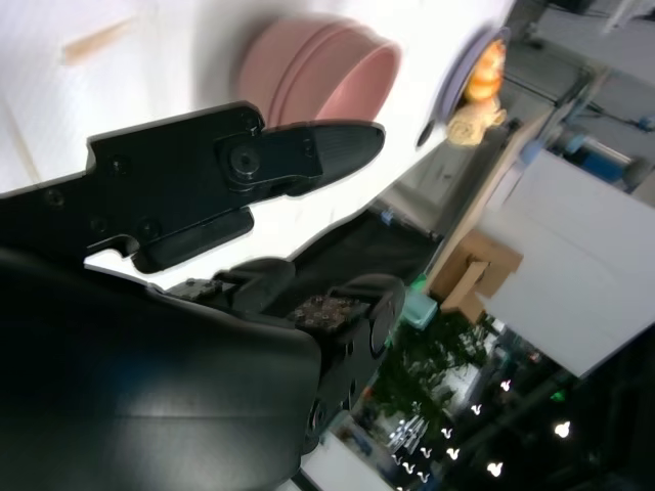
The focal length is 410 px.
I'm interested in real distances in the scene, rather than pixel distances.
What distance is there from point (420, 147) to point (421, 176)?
1242 millimetres

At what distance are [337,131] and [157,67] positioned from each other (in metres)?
0.213

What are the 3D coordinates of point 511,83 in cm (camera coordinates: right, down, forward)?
(90.7, -82.6, 200.7)

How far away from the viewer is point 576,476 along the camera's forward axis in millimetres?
3759

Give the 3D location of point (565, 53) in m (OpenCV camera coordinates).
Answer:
(1.637, -1.355, 2.778)

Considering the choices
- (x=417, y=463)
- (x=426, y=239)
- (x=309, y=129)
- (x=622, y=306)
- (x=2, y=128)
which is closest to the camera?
(x=309, y=129)

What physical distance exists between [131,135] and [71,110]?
7.95 inches

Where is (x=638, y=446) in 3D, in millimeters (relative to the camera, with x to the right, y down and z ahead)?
(2544, 1643, 3300)

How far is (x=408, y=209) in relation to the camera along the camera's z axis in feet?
6.970

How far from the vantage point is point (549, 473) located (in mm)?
4139

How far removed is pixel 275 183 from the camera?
0.309 ft

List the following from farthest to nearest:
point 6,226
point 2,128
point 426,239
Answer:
point 426,239, point 2,128, point 6,226

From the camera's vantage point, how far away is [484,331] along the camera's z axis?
4107mm

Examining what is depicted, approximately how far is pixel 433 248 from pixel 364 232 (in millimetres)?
207

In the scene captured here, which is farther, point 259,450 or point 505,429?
point 505,429

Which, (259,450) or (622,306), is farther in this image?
(622,306)

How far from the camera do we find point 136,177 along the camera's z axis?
7.6 centimetres

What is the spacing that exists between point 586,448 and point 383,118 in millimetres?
4551

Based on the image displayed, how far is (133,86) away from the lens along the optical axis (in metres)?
0.255

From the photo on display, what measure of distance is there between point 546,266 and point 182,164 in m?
2.392

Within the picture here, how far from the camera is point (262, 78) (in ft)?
0.937

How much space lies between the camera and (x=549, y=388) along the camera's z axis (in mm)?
4559
